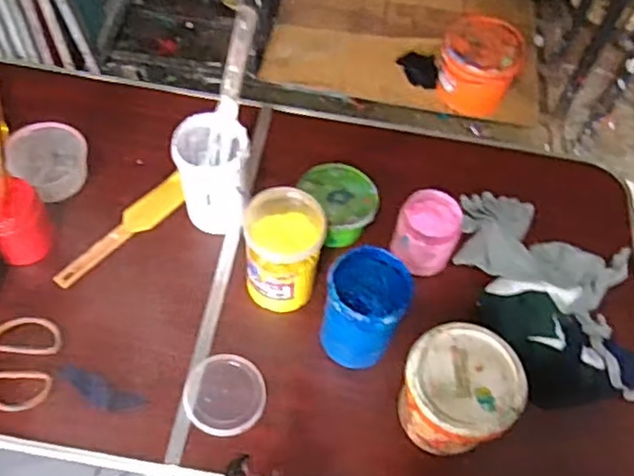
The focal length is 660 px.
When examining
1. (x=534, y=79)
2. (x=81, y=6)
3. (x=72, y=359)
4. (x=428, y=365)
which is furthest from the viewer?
(x=534, y=79)

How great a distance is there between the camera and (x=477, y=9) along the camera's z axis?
7.251 ft

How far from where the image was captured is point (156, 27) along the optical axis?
6.536ft

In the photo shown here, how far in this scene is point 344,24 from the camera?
217.1cm

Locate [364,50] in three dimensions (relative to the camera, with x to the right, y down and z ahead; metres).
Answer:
(0.138, -0.554, 1.927)

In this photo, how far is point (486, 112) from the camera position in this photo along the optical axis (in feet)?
6.019

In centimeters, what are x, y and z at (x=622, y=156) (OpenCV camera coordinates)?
(86.0, -23.1, 185.9)

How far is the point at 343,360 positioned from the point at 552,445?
0.895ft

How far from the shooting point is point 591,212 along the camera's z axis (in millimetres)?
1026

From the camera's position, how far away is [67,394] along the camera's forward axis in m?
0.798

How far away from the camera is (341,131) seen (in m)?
1.048

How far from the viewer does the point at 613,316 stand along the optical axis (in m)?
0.952

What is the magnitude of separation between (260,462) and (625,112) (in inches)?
64.35

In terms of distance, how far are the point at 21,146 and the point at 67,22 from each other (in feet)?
2.952

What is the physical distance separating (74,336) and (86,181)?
0.250 metres

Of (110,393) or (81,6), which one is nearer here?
(110,393)

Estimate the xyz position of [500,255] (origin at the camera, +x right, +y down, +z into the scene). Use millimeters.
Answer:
(252, 24, 906)

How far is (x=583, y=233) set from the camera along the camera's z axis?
3.377 feet

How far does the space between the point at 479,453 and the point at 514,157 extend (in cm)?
47.6

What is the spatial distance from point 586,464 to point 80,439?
1.986ft

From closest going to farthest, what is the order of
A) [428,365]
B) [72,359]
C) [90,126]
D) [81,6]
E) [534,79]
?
[428,365] → [72,359] → [90,126] → [81,6] → [534,79]

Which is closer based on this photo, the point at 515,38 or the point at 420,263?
the point at 420,263
